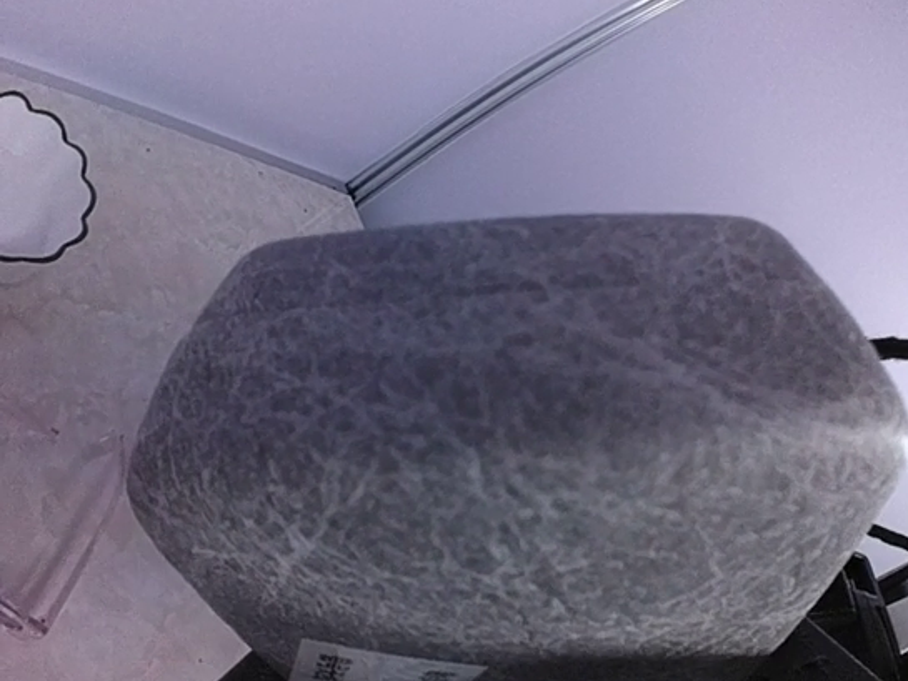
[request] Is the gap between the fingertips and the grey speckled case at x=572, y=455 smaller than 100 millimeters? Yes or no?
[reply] yes
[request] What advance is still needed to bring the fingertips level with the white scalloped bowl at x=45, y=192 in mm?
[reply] 251 millimeters
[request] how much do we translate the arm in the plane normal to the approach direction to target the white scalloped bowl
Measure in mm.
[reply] 336 millimeters to the left, 50 millimeters up
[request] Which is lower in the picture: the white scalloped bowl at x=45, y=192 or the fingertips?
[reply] the fingertips
